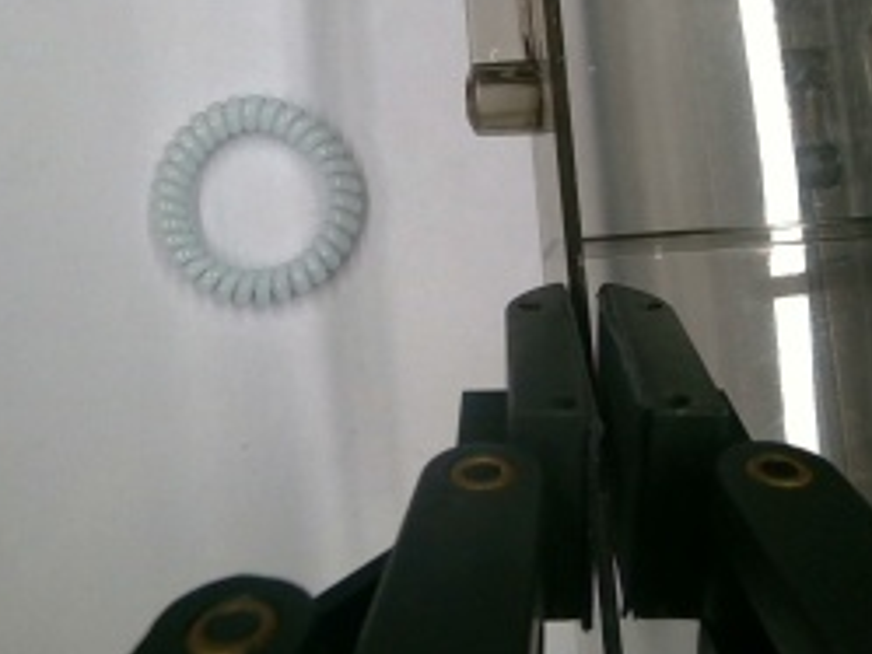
1. narrower than 31 millimetres, the white spiral coil at (253,113)? Yes or no?
No
2. Let me know the depth of the white spiral coil at (253,113). In mm, please.
~195 millimetres
